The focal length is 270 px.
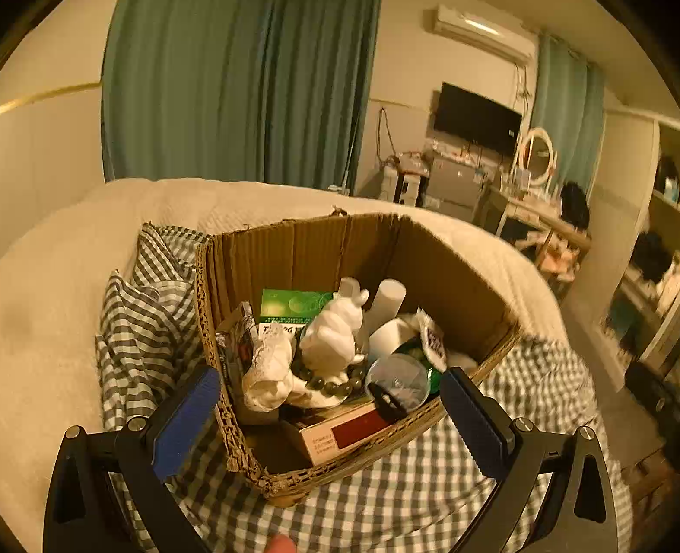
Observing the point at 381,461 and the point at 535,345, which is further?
the point at 535,345

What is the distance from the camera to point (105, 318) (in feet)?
0.745

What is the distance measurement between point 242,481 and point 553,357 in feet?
1.578

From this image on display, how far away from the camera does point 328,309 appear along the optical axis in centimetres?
21.5

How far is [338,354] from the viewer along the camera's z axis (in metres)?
0.198

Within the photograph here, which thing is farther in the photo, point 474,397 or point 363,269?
point 363,269

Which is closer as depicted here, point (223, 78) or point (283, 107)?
point (223, 78)

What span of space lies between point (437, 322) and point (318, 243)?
0.182 meters

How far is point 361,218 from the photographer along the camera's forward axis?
0.326 meters

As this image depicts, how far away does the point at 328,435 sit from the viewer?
0.157m

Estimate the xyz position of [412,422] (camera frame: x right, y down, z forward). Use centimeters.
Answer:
(4.7, 9.1, 14.4)

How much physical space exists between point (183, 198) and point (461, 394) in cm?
68.9

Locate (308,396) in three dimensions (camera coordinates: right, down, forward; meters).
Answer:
(-0.024, 0.095, 0.195)

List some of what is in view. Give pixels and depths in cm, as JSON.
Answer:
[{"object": "white ceramic figurine", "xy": [336, 337], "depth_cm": 19.9}, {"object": "torn brown cardboard box", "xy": [318, 254], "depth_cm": 32.4}]

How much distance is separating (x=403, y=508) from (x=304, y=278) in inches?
11.45

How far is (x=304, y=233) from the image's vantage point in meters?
0.297

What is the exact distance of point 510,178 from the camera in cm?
176.5

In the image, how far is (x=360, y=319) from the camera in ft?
0.749
